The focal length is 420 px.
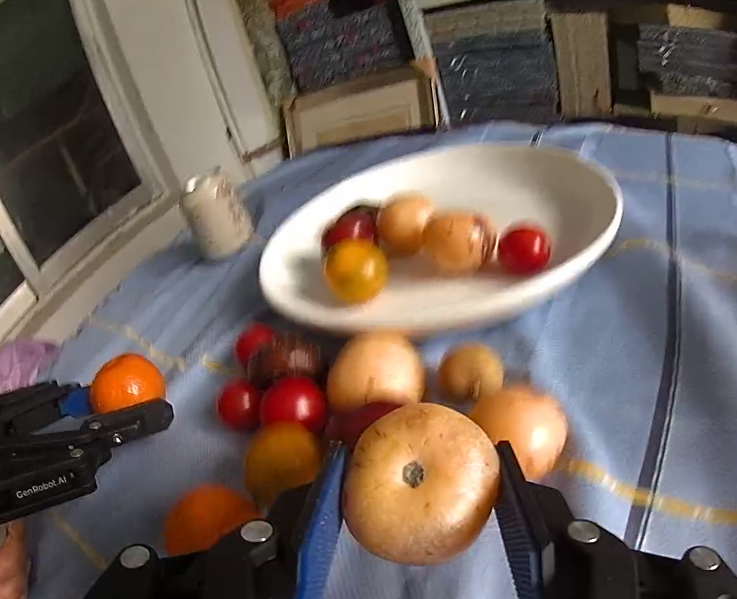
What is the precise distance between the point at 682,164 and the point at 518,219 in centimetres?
21.9

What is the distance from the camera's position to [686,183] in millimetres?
285

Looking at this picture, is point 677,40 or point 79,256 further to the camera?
point 79,256

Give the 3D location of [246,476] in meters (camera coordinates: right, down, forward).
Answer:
(-0.054, 0.074, 0.161)

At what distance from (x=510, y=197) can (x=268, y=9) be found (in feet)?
5.593

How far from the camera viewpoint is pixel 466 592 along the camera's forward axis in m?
0.114

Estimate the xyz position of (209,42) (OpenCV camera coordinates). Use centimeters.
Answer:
(-63.5, -100.4, 129.9)

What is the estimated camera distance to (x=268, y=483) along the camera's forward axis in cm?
15.1

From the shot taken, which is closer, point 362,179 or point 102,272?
point 362,179

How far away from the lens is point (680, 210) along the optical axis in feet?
0.835

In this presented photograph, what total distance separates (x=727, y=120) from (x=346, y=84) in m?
1.291

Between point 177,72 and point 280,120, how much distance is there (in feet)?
1.680

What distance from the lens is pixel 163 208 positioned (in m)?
1.326

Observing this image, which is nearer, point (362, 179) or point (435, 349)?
point (435, 349)

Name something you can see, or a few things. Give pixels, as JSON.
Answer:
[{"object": "window", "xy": [19, 129]}]

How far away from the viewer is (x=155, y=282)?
0.483 meters

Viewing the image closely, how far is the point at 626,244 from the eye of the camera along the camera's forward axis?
0.785 feet

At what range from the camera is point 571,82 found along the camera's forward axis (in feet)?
3.483
